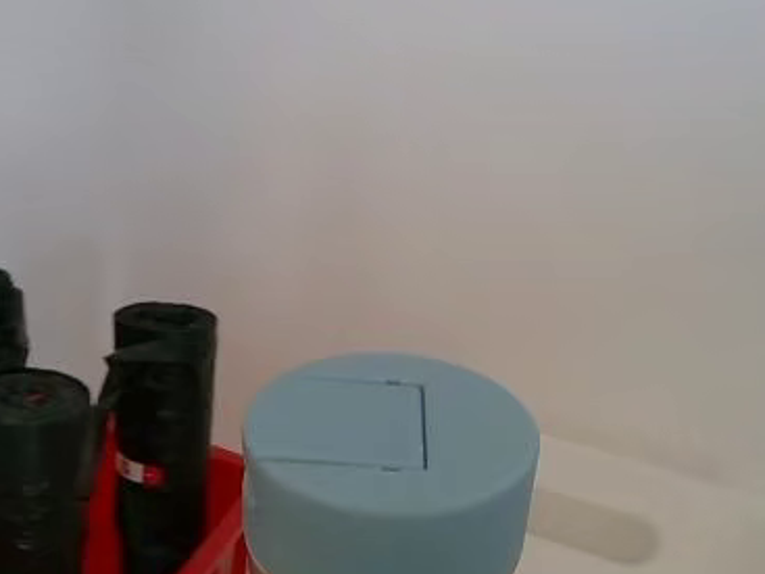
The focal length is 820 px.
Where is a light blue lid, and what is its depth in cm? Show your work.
Pixel: (390, 464)
Edge pixels: (247, 487), (530, 487)
Apparent size = 530 - 247 = 283 px
Physical size ~ 4.1 cm
Distance from the camera = focal length * physical size / apparent size = 820 * 4.1 / 283 = 11.9 cm
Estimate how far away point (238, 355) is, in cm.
54.1
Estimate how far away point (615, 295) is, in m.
0.45
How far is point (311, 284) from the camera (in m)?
0.51
